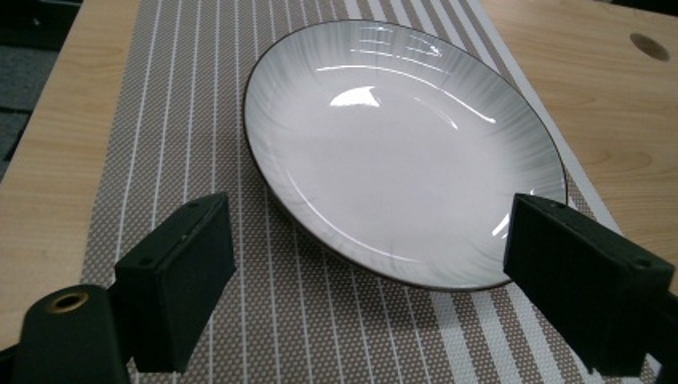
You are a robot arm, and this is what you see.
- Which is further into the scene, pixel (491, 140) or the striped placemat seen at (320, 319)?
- pixel (491, 140)
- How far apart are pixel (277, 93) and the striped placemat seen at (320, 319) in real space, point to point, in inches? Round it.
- 5 in
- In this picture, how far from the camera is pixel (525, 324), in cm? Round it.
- 17 cm
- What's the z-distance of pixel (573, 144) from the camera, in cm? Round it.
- 26 cm
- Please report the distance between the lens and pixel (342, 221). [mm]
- 179 mm
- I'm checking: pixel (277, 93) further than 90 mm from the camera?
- yes
